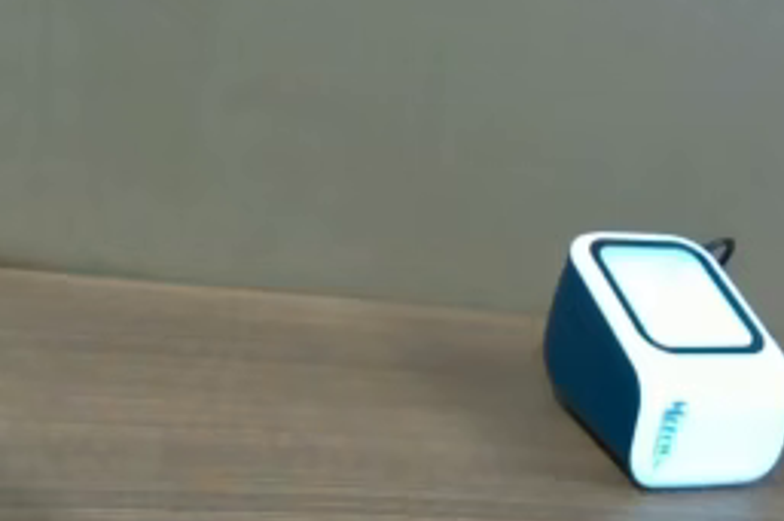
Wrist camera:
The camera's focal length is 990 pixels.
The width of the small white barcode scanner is 10.0 centimeters.
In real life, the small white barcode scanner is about 14.3 centimeters long.
